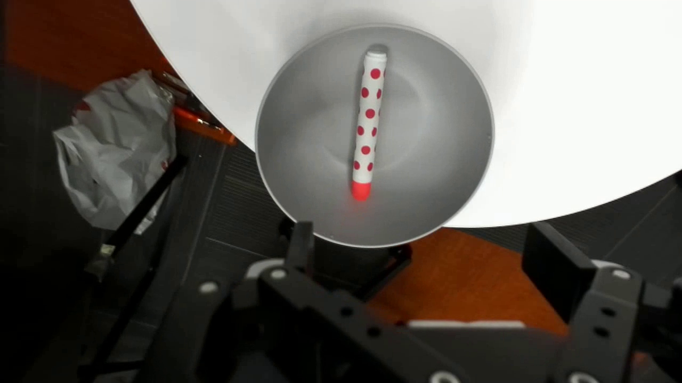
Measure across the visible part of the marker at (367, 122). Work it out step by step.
Actual size ~ 12.3 cm
Edges: (358, 200), (376, 51)
Size in pixels = sqrt((376 - 358)**2 + (200 - 51)**2) = 150 px
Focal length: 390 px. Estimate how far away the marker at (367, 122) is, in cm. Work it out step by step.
Depth = focal length * actual size / size in pixels = 390 * 12.3 / 150 = 32.0 cm
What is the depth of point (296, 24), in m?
0.295
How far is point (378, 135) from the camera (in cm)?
33.7
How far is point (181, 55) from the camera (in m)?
0.301
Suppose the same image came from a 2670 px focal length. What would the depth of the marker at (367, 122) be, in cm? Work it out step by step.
Depth = focal length * actual size / size in pixels = 2670 * 12.3 / 150 = 218.9 cm
